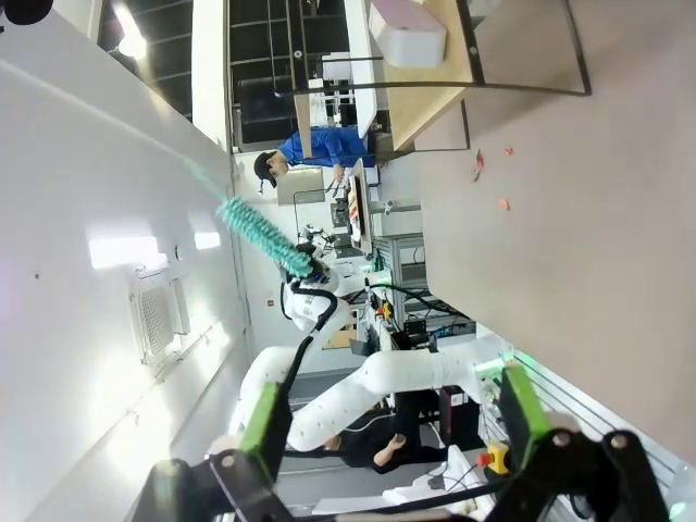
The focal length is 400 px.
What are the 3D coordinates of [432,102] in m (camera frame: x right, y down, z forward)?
(0.124, -0.226, 0.489)

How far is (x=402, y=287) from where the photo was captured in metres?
2.50

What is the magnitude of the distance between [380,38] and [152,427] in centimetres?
302.1

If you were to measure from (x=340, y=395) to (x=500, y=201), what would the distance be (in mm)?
609

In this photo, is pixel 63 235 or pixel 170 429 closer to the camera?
pixel 63 235

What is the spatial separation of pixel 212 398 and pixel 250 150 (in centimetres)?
394.9

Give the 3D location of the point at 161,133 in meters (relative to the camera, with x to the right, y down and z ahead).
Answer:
(-1.731, -1.341, 3.427)

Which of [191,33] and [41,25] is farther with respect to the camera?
[191,33]

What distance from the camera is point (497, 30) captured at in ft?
1.74

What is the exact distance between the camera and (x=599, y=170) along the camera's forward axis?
0.38 m

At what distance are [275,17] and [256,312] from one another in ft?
15.80

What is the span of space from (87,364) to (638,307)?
2515mm

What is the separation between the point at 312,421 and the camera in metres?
0.95

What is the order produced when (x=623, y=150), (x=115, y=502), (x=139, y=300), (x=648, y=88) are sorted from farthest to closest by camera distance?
(x=139, y=300) > (x=115, y=502) > (x=623, y=150) > (x=648, y=88)

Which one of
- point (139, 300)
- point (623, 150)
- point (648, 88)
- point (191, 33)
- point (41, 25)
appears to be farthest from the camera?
point (191, 33)

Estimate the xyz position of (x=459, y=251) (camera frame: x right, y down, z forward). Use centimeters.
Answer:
(28.0, -4.5, 89.5)

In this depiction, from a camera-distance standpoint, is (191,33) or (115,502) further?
(191,33)

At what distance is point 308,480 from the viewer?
3.79 meters

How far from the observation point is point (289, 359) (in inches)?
41.48

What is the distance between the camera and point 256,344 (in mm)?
6087

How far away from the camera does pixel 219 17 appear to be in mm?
5165

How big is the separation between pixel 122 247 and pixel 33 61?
1.52 metres

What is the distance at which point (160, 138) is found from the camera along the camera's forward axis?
132.92 inches
